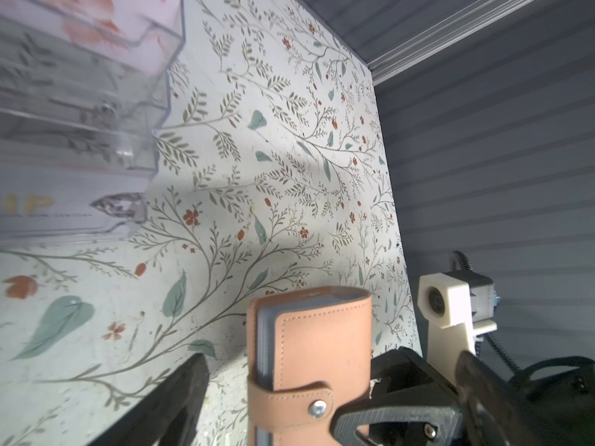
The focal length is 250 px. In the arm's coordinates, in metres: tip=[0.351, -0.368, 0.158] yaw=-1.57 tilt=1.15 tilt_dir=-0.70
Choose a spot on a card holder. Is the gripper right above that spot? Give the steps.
Card holder: pixel (309, 327)
Spot straight below the gripper: (151, 342)
Error right in the picture ≈ 0.028 m
Error up in the picture ≈ 0.011 m
Picture right, in the arm's axes = (cos(yaw), sin(yaw)) = (cos(-1.57), sin(-1.57)) = (0.001, -1.000)
Picture up, in the arm's axes = (-sin(yaw), cos(yaw)) = (1.000, 0.001)
Move = error right × picture right + error up × picture up = 0.028 × (0.001, -1.000) + 0.011 × (1.000, 0.001) = (0.011, -0.028) m
Goal = tip + move = (0.351, -0.368) + (0.011, -0.028) = (0.362, -0.396) m
Length of the move = √(0.011² + (-0.028)²) = 0.030 m
Lined up (within 0.02 m)? 0.030 ≥ 0.02, so no
